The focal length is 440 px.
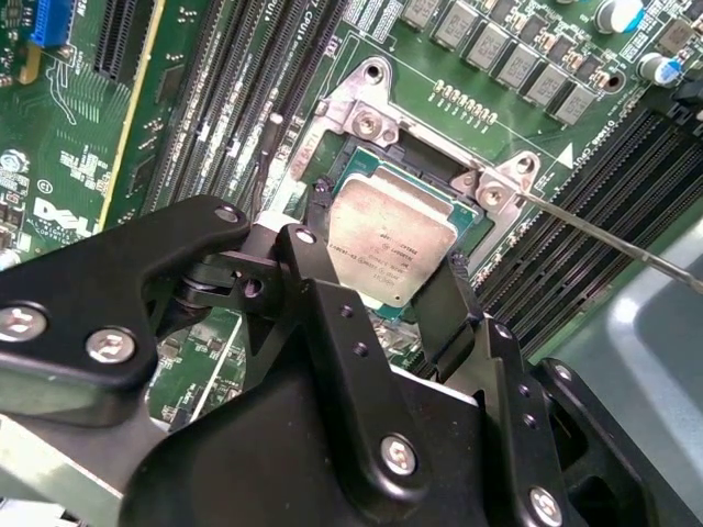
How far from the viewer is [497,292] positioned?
164 mm

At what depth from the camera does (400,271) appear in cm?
15.3

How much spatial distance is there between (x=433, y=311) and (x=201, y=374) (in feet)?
0.373

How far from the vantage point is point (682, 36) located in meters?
0.117

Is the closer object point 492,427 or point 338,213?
point 492,427

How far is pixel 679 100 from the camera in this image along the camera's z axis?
0.379 feet

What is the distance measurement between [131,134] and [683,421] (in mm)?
173

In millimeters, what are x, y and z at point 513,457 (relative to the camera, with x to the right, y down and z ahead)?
(28, 34, 75)

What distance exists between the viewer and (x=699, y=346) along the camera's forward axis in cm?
13.3

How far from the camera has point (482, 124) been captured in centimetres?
13.3

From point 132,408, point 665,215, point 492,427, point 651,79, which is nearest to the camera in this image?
point 132,408

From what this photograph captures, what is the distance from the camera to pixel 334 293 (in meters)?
0.091

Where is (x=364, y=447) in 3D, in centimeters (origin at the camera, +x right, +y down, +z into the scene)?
(0.2, 2.6, 6.1)

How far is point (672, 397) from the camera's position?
132 millimetres

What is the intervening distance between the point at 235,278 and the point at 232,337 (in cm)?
8.7

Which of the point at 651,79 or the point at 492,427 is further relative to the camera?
the point at 651,79

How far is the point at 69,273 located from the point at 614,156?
0.485 ft

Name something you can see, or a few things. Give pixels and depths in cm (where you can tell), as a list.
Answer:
- cpu [394, 243]: 14.7 cm
- thin wire locking lever [614, 239]
